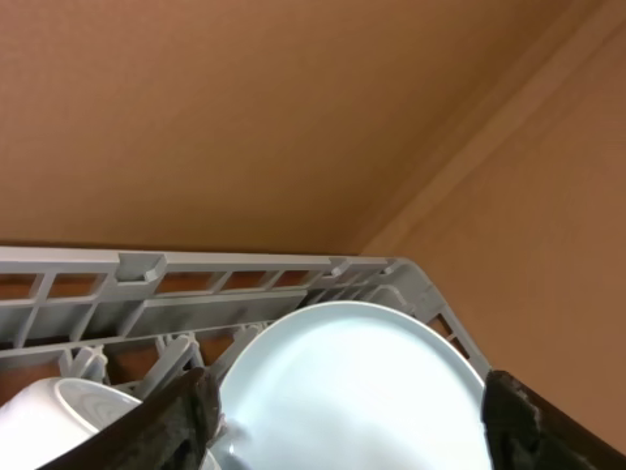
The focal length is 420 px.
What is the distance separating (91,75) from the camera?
228mm

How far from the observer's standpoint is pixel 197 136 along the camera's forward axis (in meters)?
0.29

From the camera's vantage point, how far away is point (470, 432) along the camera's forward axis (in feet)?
0.70

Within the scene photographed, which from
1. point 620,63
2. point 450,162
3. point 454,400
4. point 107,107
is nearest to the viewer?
point 454,400

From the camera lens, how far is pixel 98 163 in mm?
273

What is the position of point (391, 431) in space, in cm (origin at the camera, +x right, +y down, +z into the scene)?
(4.5, 11.1, 23.6)

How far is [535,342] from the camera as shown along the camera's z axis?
41.4 cm

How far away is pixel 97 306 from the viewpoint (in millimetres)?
278

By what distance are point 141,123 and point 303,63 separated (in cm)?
11.0

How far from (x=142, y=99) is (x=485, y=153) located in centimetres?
35.5

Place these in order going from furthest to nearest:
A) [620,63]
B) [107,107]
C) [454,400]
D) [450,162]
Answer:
1. [450,162]
2. [620,63]
3. [107,107]
4. [454,400]

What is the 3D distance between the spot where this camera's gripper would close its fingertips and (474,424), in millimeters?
154

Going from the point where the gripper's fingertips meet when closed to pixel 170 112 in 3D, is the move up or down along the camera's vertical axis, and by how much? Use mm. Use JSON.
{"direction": "up", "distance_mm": 110}

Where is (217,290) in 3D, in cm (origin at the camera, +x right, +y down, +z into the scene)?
(-7.2, 4.2, 33.0)

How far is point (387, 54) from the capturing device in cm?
31.4

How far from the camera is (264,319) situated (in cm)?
39.8

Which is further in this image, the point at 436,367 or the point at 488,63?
the point at 488,63

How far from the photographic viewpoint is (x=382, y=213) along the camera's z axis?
1.688 feet

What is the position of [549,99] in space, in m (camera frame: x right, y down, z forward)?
(0.243, -0.138, 0.412)

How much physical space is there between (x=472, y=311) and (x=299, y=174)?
0.821 ft

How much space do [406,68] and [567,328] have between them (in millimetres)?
292

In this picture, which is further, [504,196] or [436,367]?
[504,196]

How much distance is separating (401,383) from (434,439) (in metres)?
0.03

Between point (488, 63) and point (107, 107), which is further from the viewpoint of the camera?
point (488, 63)

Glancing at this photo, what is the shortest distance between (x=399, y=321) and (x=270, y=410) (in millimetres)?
101

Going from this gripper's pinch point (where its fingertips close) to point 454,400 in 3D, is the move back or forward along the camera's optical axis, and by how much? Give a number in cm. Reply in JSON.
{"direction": "forward", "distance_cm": 12.5}

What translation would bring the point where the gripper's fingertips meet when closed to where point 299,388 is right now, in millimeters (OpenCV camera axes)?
(-16, 61, 170)
